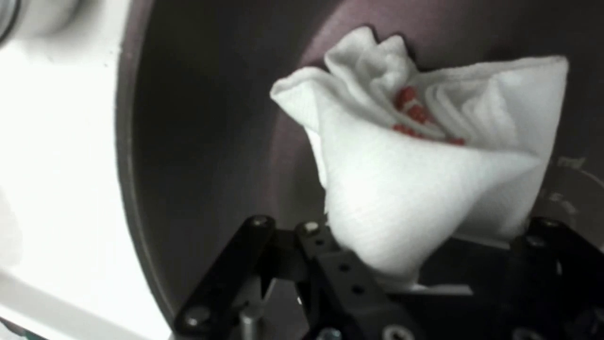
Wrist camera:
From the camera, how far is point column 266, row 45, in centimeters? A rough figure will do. 14cm.
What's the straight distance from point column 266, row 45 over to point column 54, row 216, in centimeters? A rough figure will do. Estimated: 21cm.
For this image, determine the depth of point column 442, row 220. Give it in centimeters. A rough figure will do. Roughly 11cm.
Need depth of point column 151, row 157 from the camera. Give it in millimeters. 131mm from the camera.
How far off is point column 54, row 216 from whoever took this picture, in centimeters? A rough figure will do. I'd estimate 24cm.
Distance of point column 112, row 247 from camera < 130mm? No.
